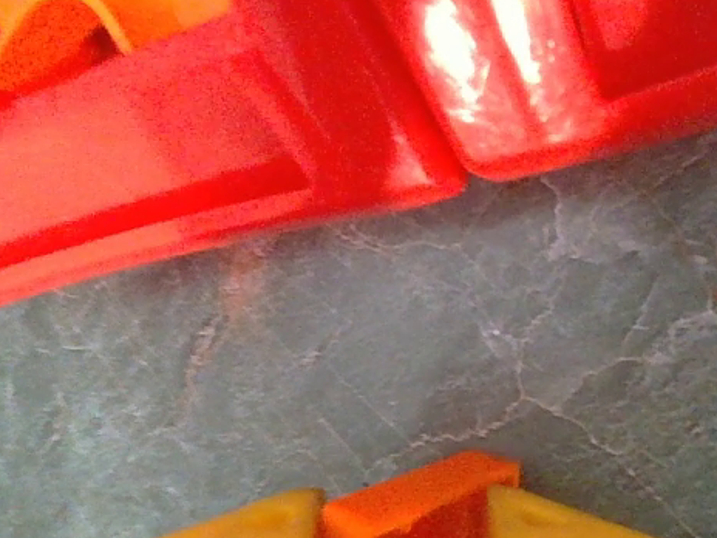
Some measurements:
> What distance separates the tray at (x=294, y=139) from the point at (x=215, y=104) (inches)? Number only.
0.4
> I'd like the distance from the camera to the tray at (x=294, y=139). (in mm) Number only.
67
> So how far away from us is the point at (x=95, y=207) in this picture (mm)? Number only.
88
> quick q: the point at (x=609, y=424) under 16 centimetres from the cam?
Yes
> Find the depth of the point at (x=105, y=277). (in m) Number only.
0.139
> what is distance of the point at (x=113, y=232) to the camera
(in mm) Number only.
88
